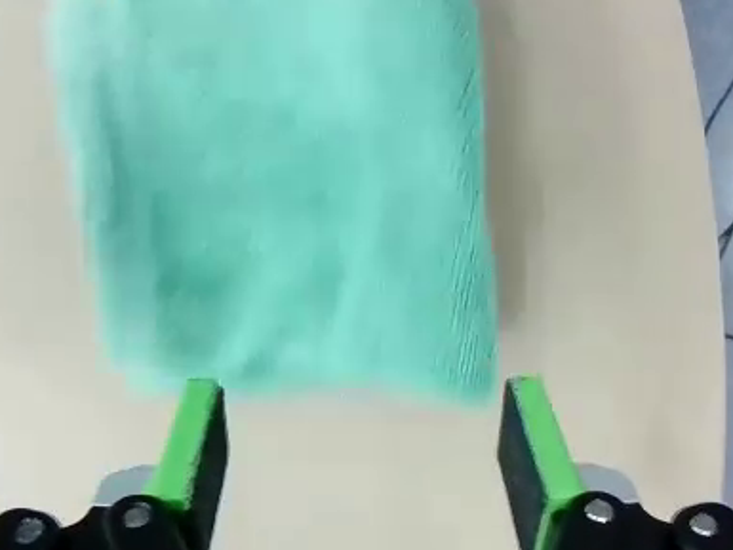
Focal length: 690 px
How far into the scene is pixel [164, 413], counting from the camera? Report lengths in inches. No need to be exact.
13

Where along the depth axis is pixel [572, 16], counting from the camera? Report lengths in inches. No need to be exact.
9

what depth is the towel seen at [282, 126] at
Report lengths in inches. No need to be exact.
9

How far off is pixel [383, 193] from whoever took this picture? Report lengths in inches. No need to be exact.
9

